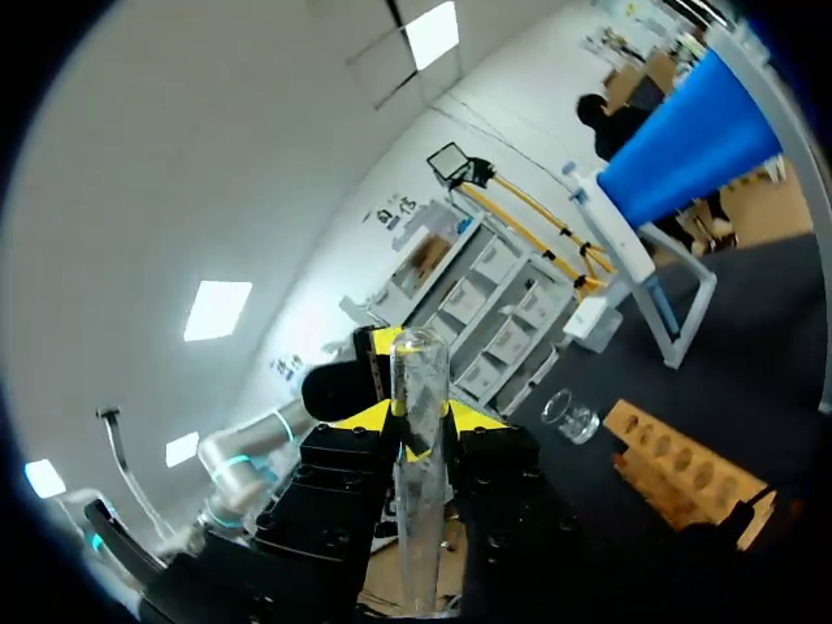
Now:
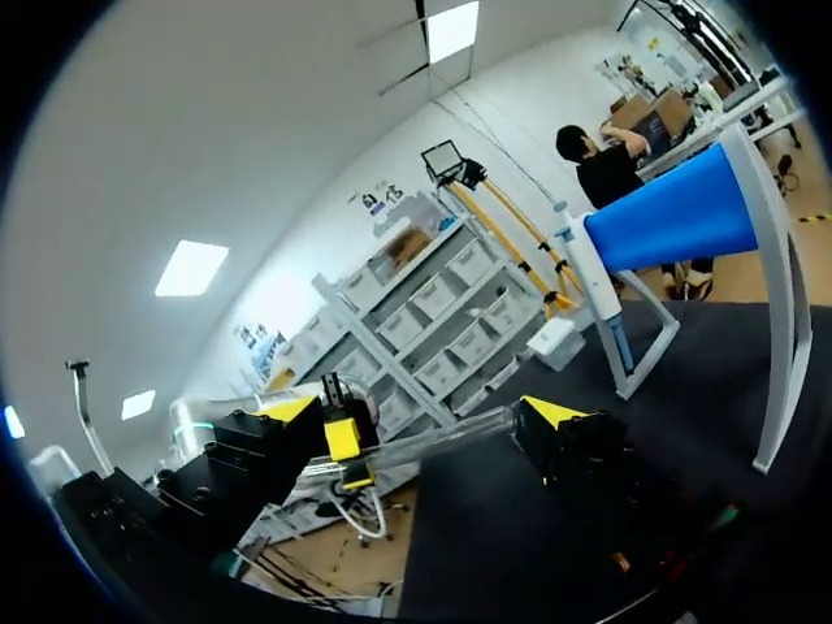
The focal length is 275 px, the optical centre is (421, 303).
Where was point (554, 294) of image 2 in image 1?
[583, 278]
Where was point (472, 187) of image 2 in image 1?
[483, 185]
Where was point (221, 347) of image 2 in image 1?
[259, 383]
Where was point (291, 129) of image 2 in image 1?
[293, 158]
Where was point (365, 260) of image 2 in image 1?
[389, 275]
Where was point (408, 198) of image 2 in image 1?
[422, 207]
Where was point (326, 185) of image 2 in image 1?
[339, 207]
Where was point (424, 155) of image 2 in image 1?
[429, 161]
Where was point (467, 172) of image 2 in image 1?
[475, 171]
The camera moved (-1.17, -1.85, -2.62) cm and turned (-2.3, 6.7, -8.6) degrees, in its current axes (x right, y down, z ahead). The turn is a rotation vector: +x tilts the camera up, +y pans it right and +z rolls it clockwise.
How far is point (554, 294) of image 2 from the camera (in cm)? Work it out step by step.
Same point in image 1: (583, 278)
Lens distortion: too large to triangulate
Depth by eye ≈ 171.4 cm
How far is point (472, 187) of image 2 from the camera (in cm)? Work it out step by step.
Same point in image 1: (483, 185)
Lens distortion: too large to triangulate
Depth by eye ≈ 212.5 cm
